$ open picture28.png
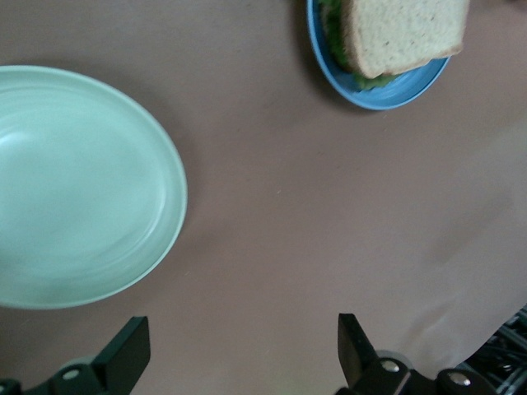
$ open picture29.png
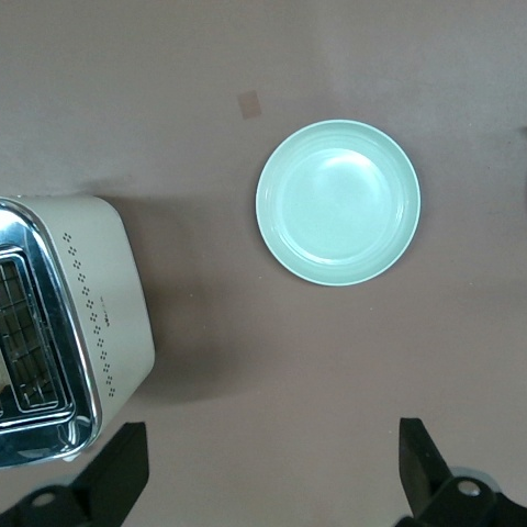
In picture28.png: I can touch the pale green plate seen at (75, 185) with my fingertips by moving 5.9 inches left, 2.6 inches up and 4.3 inches forward.
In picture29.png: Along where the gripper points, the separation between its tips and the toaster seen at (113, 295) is 11.5 inches.
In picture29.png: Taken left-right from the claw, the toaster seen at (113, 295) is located 7.6 inches left.
